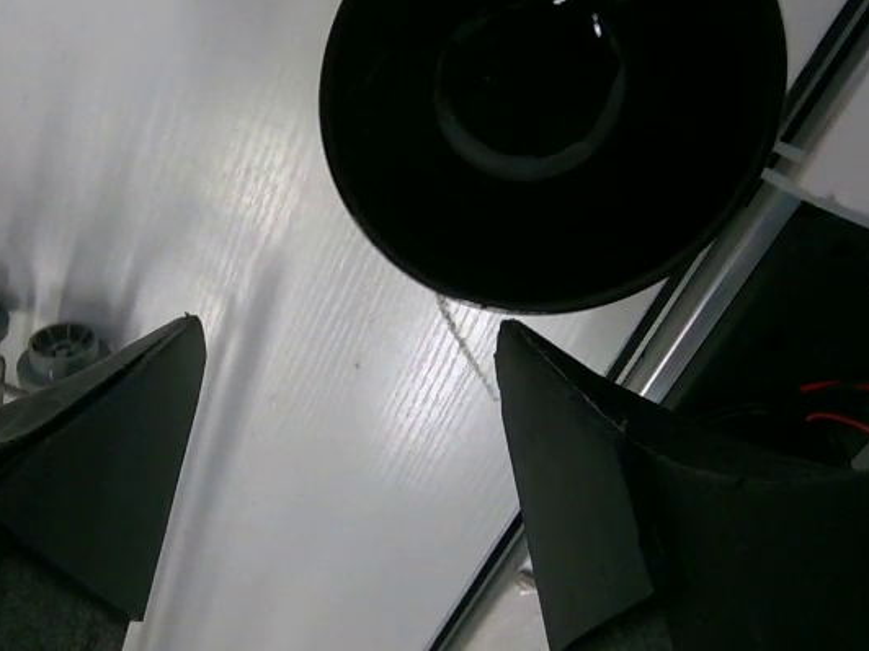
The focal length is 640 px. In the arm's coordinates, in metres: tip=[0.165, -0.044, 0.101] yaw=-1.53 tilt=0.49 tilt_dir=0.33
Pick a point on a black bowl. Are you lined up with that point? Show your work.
Black bowl: pixel (554, 80)
Spot straight below the gripper: (396, 204)
Error right in the picture ~ 0.050 m
Error up in the picture ~ 0.047 m
Picture right, in the arm's axes = (cos(yaw), sin(yaw)) = (cos(-1.53), sin(-1.53)) = (0.041, -0.999)
Picture up, in the arm's axes = (-sin(yaw), cos(yaw)) = (0.999, 0.041)
Move = error right * picture right + error up * picture up = 0.050 * (0.041, -0.999) + 0.047 * (0.999, 0.041) = (0.049, -0.048) m
Target = tip + move = (0.165, -0.044) + (0.049, -0.048) = (0.214, -0.092) m
Distance to move = sqrt(0.049**2 + (-0.048)**2) = 0.069 m
Lined up (within 0.02 m)? 0.069 >= 0.02, so no
